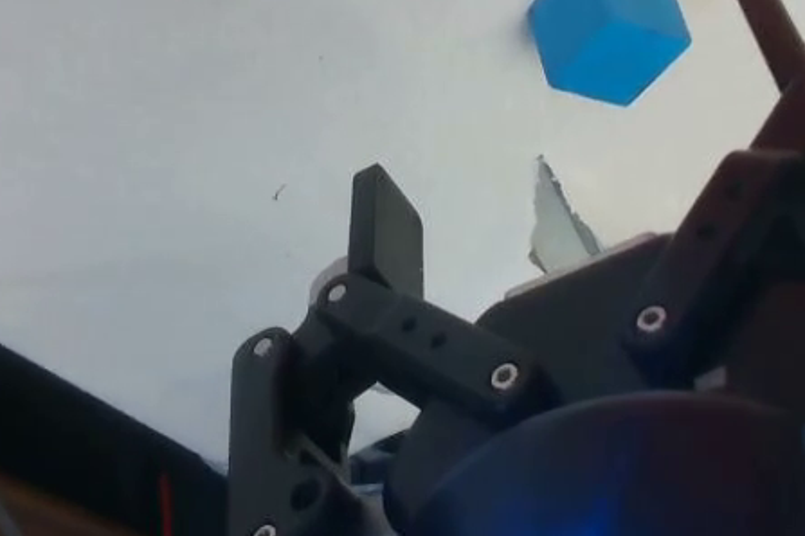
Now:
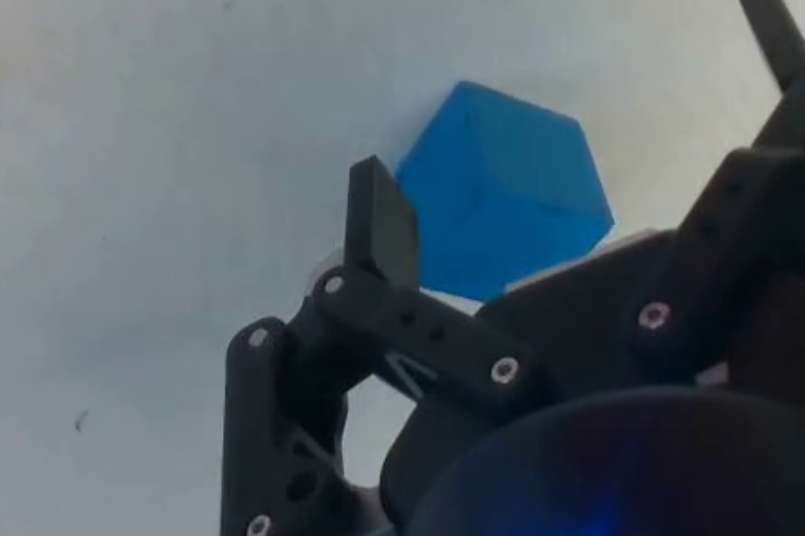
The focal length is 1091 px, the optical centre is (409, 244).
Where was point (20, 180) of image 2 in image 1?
[272, 15]
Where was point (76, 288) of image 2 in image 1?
[293, 92]
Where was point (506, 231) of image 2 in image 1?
[618, 48]
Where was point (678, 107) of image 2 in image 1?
out of view
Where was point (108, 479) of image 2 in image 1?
[288, 236]
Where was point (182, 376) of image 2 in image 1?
[355, 158]
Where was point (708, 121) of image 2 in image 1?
out of view
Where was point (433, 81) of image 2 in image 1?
out of view
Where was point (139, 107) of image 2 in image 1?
out of view
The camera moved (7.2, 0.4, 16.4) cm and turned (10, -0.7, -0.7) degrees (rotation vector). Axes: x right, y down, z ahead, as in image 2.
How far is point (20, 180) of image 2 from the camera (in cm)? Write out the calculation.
Same point in image 1: (272, 15)
Lens distortion: small
With the camera's turn undone = (272, 15) rotated by (-10, 0.7, 0.7) degrees = (290, 207)
Parallax in x = 290 - 20 = 270 px
Pixels from centre = 290 - 409 = -119 px
Depth = (focal length × move right - pixels from centre × move ahead) / parallax = (1091 × 7.2 - (-119) × 16.4) / 270 = (7855.2 - (-1951.6)) / 270 = 9806.8 / 270 = 36.3 cm
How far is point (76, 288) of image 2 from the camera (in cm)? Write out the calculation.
Same point in image 1: (293, 92)
Lens distortion: small
With the camera's turn undone = (293, 92) rotated by (-10, 0.7, 0.7) degrees = (308, 282)
Parallax in x = 308 - 76 = 232 px
Pixels from centre = 308 - 409 = -101 px
Depth = (focal length × move right - pixels from centre × move ahead) / parallax = (1091 × 7.2 - (-101) × 16.4) / 232 = (7855.2 - (-1656.4)) / 232 = 9511.6 / 232 = 41.0 cm
